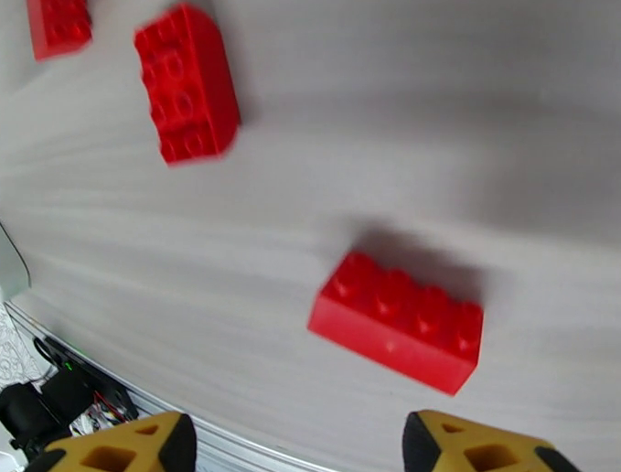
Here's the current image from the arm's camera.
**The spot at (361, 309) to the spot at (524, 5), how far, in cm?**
It comes to 11.8 centimeters.

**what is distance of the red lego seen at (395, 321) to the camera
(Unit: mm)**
It's 128 millimeters away.

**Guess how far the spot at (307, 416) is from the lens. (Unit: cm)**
About 22.2 centimeters.

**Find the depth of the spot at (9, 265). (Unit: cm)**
Around 34.3 centimeters.

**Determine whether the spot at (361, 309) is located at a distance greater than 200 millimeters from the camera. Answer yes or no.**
No.

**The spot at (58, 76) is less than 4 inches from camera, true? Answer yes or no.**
No.

